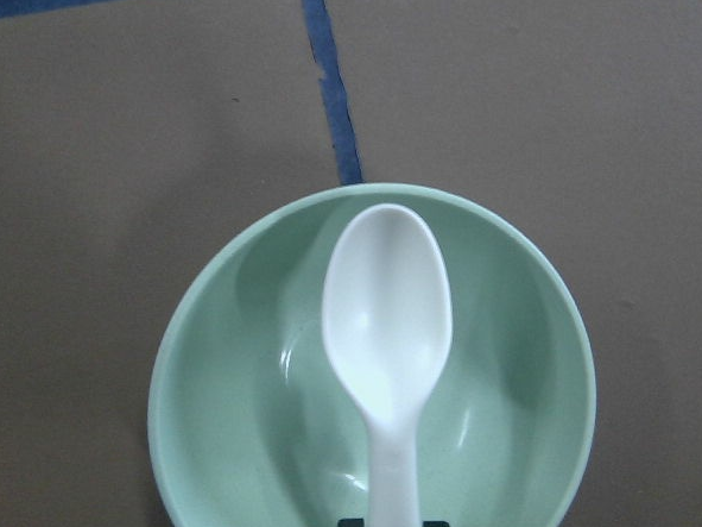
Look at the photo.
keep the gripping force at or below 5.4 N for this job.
- How far are pixel 10,123 and the white plastic spoon at pixel 385,313 from each other?
- 15.2 centimeters
- Guess how far pixel 690,143 is from the lens.
- 23.9 centimeters
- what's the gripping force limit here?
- the gripping force limit is 5.4 N.
- In this image, which is closer: the white plastic spoon at pixel 385,313 or pixel 670,297?
- The white plastic spoon at pixel 385,313
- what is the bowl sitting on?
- a brownish flat surface
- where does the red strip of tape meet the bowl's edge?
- the tape is blue, not red
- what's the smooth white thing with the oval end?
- it's a spoon.
